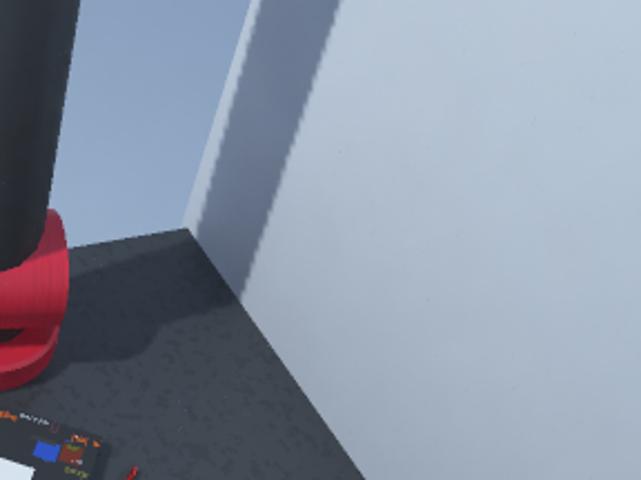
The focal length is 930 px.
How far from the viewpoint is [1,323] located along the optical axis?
2.560ft

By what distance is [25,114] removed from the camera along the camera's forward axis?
669mm

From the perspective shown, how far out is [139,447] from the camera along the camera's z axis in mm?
827

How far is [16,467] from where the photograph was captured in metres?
0.747

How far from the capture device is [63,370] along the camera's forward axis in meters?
0.861
